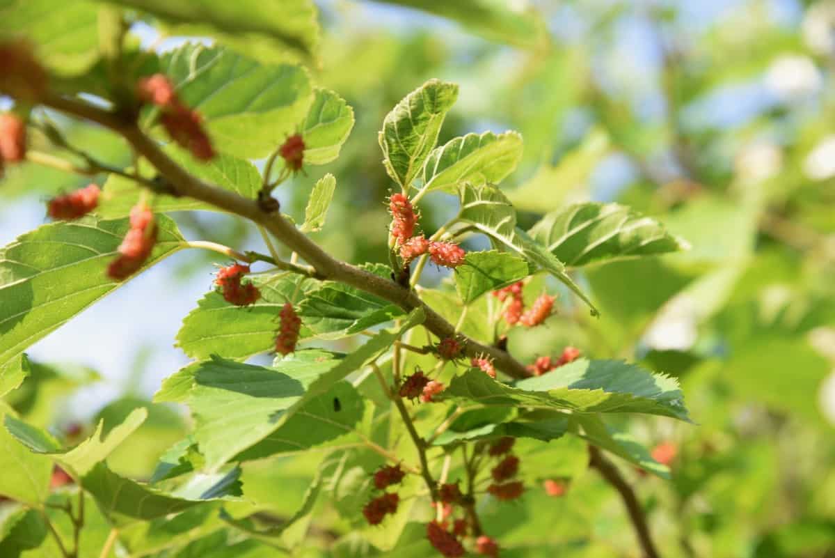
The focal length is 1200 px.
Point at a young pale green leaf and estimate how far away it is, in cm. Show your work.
Position in the image: (579, 390)
Edges: (447, 389), (680, 391)
Span in pixels = √((680 - 447)² + (391 - 389)²) = 233 px
Real span ≈ 9.0 cm
Depth = focal length · real span / span in pixels = 1200 · 9.0 / 233 = 46.4 cm
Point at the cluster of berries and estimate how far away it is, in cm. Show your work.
Position in the image: (176, 116)
Edges: (145, 78), (210, 159)
Span in pixels = √((210 - 145)² + (159 - 78)²) = 104 px
Real span ≈ 3.3 cm
Depth = focal length · real span / span in pixels = 1200 · 3.3 / 104 = 38.1 cm
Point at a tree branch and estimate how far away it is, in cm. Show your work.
Position in the image: (275, 227)
Edges: (47, 93), (525, 374)
Span in pixels = √((525 - 47)² + (374 - 93)²) = 554 px
Real span ≈ 19.5 cm
Depth = focal length · real span / span in pixels = 1200 · 19.5 / 554 = 42.2 cm
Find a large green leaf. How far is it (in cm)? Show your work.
Position in the image: (262, 393)
Edges: (195, 416), (422, 318)
Span in pixels = √((422 - 195)² + (416 - 318)²) = 247 px
Real span ≈ 8.8 cm
Depth = focal length · real span / span in pixels = 1200 · 8.8 / 247 = 42.8 cm
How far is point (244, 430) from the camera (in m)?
0.404
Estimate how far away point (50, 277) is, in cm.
47.5
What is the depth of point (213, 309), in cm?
49.4
